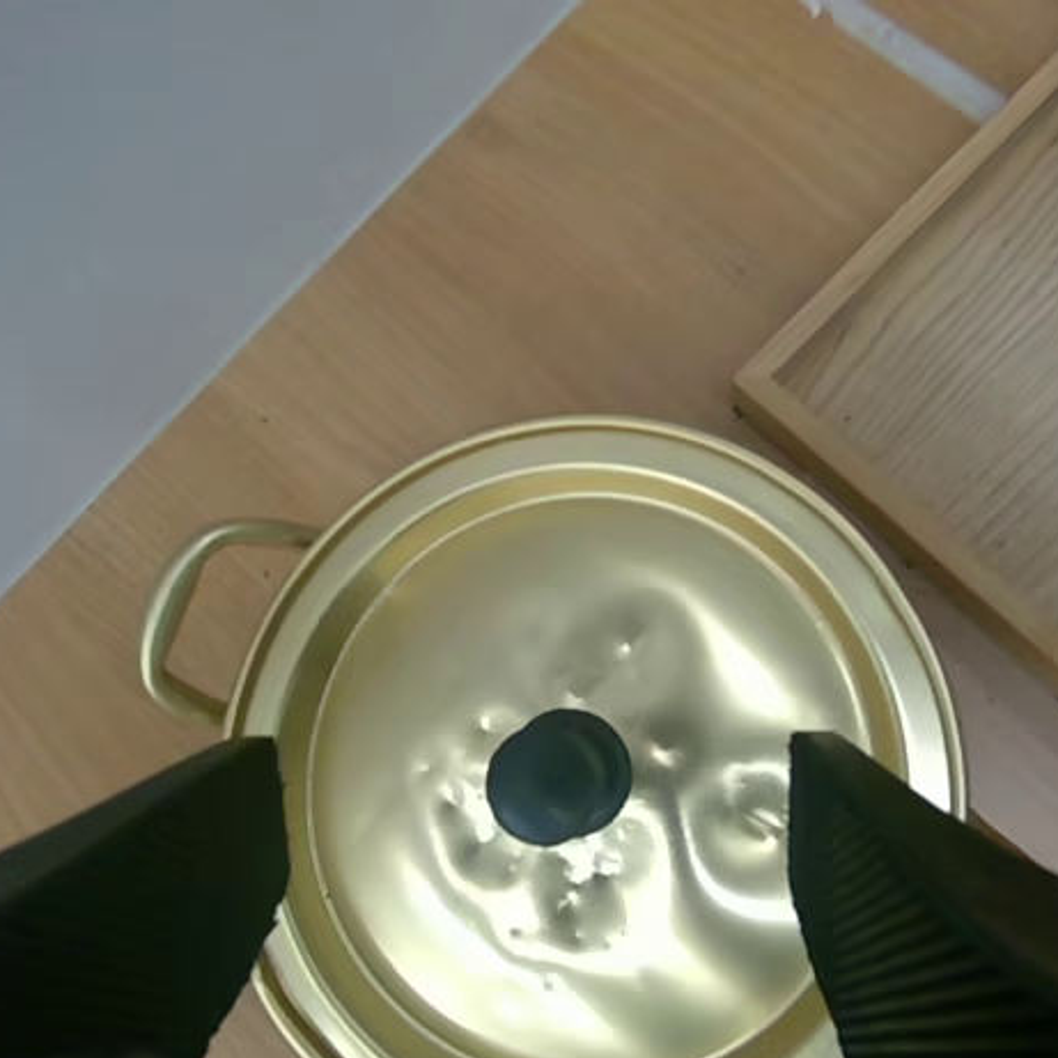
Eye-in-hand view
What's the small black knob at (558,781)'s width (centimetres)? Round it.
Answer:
Close to 3 cm.
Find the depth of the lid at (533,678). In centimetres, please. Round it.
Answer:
Somewhere near 20 cm.
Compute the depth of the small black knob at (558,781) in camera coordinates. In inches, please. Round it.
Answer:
About 7 in from the camera.
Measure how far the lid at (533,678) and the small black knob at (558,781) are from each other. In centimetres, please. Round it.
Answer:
Around 4 cm, point to point.
